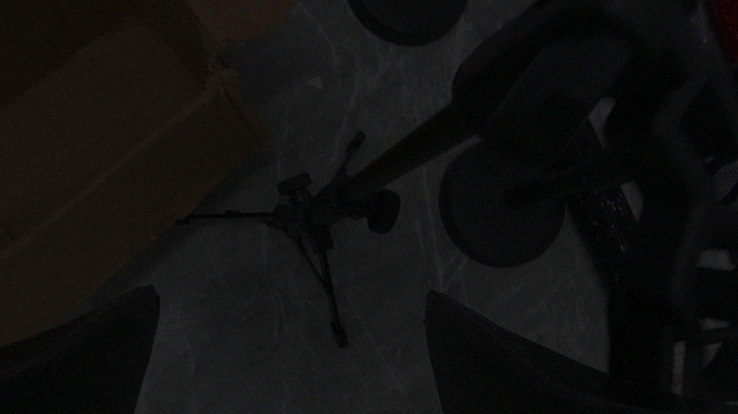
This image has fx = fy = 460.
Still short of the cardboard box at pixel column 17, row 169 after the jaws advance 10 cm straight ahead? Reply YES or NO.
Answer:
YES
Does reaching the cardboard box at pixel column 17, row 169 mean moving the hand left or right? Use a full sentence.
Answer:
Horizontally, the cardboard box at pixel column 17, row 169 is offset from the gripper to the left.
